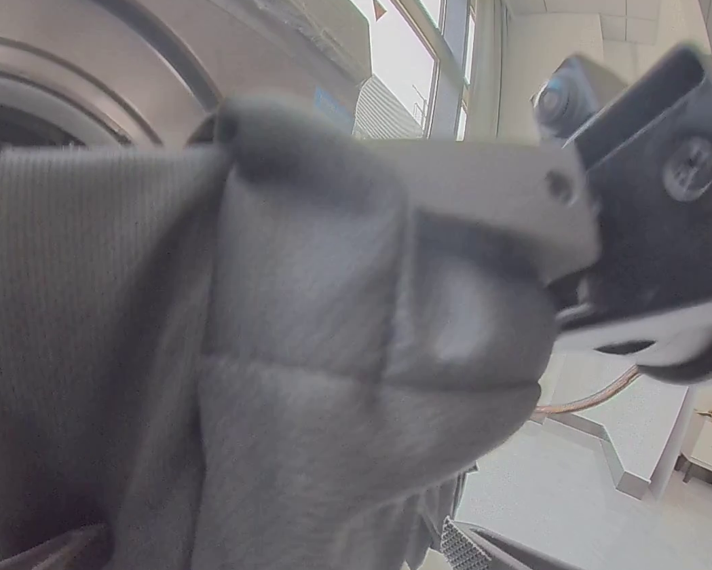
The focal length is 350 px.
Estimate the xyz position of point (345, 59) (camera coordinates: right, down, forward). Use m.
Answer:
(-0.001, -0.211, 0.312)

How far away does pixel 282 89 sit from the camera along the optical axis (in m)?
0.262

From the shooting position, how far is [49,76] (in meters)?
0.131

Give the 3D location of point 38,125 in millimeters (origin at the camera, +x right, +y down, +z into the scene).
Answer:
(-157, -94, 132)

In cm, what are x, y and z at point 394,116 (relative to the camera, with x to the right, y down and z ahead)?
(20.5, -81.7, 169.9)

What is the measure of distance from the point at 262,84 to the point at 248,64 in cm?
1.9

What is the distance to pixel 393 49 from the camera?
1610mm

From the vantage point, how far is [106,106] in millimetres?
162

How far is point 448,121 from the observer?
6.751 feet

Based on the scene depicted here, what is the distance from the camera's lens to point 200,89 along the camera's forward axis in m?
0.207

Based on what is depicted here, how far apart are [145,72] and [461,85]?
2359 mm

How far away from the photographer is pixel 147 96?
0.593ft

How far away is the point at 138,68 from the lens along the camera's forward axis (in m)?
0.171

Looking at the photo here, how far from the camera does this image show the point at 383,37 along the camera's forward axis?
5.006 feet

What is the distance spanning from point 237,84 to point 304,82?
0.234ft
